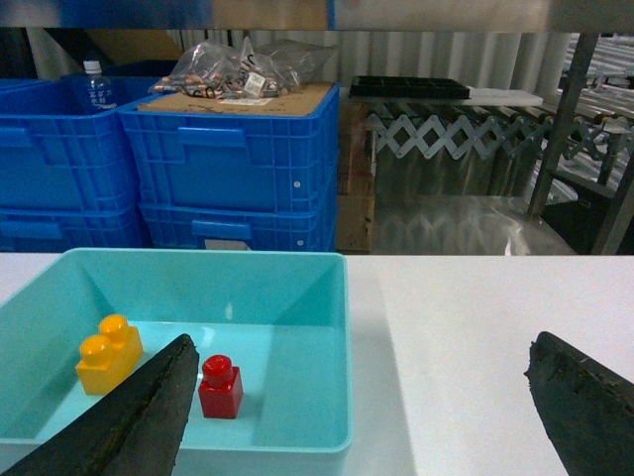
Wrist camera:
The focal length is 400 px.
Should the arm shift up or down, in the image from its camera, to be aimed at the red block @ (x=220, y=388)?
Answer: Direction: down.
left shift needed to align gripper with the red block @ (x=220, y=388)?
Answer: yes
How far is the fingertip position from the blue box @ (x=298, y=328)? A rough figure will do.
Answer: Estimated at 388mm.
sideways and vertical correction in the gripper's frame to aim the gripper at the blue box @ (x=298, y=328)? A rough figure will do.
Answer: Go 43mm left and 255mm down.
